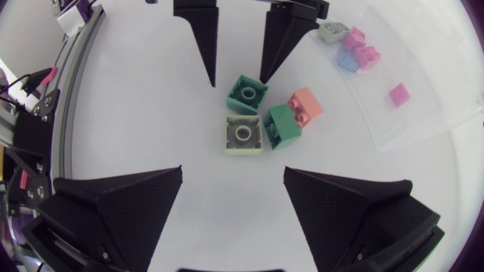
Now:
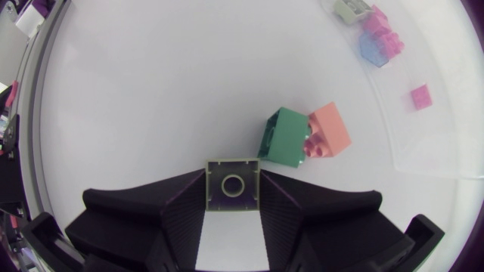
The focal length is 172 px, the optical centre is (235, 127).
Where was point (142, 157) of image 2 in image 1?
[175, 126]
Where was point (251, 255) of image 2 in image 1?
[255, 208]
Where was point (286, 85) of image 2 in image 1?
[279, 84]
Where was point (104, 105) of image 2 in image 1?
[147, 91]
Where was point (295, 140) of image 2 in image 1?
[282, 106]
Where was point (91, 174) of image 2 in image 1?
[127, 140]
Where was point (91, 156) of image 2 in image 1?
[129, 127]
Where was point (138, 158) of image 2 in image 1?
[172, 126]
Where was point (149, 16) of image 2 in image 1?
[182, 36]
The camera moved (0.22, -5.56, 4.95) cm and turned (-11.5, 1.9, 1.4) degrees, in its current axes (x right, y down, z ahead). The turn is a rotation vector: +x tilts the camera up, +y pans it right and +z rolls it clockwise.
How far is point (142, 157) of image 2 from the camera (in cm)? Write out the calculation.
Match in image 1: (175, 126)
Lens distortion: too large to triangulate
Depth by eye ≈ 11.4 cm
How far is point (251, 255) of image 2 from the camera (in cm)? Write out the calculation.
Match in image 1: (255, 208)
Lens distortion: too large to triangulate
Depth by eye ≈ 10.5 cm
